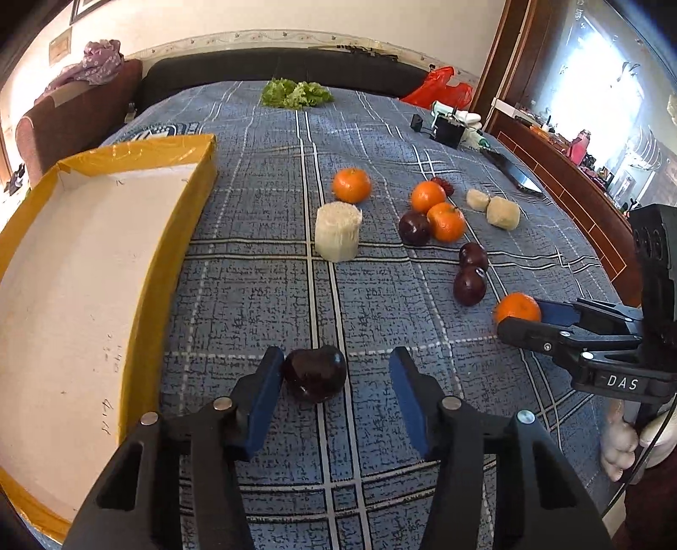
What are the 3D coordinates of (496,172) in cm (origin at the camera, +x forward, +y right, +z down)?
(37.6, 29.0, -20.4)

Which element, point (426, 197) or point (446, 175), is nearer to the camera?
point (426, 197)

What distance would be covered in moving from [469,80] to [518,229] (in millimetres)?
1821

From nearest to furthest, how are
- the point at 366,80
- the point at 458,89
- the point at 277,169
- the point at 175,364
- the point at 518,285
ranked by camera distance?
1. the point at 175,364
2. the point at 518,285
3. the point at 277,169
4. the point at 458,89
5. the point at 366,80

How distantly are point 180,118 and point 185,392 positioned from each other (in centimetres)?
44.5

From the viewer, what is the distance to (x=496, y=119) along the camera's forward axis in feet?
3.406

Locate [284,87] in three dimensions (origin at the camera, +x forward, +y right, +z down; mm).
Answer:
(411, -107, -402)

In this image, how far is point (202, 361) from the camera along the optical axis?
0.393ft

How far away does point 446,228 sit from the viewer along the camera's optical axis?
0.201 meters

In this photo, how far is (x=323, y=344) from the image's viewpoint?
5.53 inches

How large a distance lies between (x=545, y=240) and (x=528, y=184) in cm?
20.0

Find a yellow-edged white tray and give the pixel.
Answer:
(64, 296)

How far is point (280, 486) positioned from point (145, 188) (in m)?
0.267

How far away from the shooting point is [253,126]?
303 mm

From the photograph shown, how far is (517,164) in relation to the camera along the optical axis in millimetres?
452

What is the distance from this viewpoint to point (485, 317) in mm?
173

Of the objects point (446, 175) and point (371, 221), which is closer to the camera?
point (371, 221)

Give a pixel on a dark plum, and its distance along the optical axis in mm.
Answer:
[315,373], 108 mm

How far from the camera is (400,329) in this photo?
0.155 m
